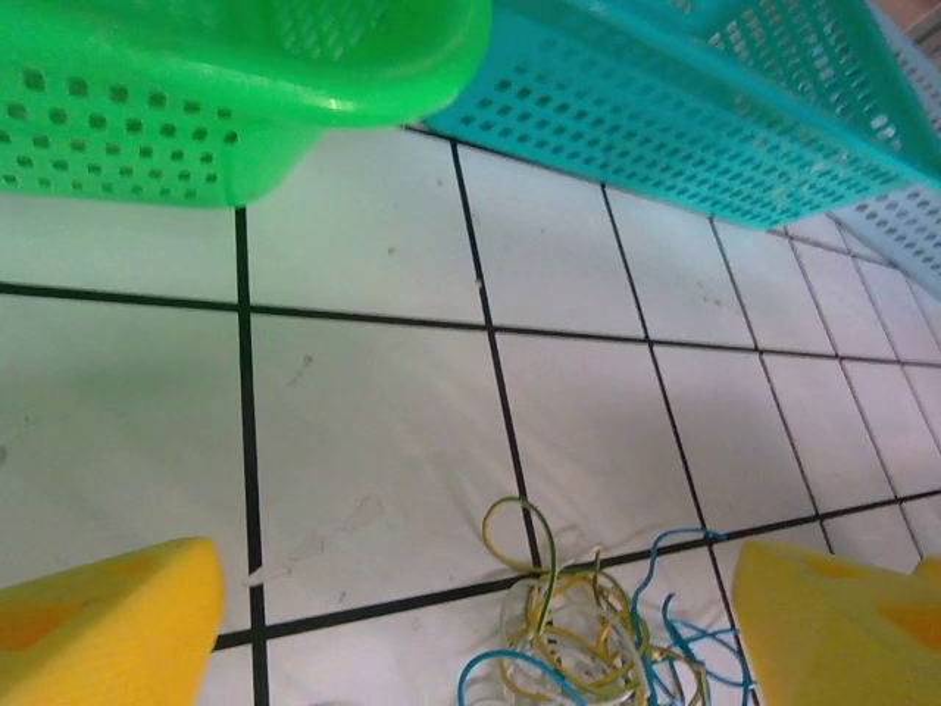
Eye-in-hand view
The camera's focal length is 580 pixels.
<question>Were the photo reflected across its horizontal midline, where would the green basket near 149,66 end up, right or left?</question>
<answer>left</answer>
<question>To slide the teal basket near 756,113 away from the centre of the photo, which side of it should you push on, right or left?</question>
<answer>left</answer>
